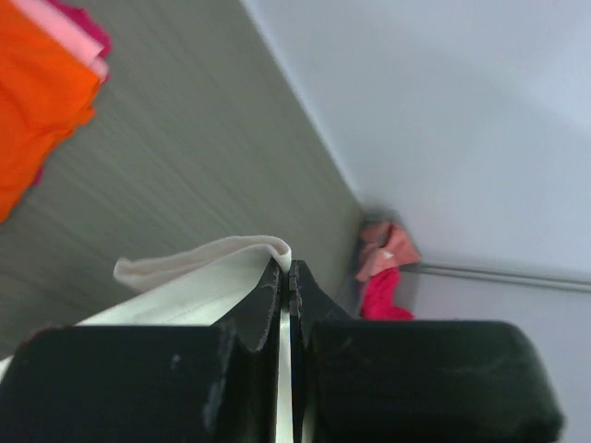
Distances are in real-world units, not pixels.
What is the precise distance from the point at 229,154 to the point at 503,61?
0.444 meters

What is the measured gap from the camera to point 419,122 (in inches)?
26.93

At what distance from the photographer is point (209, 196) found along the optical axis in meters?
0.573

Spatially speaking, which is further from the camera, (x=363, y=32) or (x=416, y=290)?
(x=416, y=290)

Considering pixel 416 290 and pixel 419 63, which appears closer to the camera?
pixel 419 63

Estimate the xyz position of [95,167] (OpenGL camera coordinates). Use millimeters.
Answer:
(-243, 68, -436)

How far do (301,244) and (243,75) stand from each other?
0.346 metres

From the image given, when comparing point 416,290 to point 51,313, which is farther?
point 416,290

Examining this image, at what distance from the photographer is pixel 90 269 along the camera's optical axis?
17.16 inches

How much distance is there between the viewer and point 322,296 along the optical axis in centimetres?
10.1

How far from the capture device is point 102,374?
0.101 ft

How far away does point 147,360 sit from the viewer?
0.032 meters

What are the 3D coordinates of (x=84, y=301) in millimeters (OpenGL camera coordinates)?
(-255, -94, -432)

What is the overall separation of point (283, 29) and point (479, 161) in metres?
0.444

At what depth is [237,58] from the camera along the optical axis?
0.609 m

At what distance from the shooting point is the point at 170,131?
0.515 m

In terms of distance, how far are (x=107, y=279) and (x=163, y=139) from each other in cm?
20.2
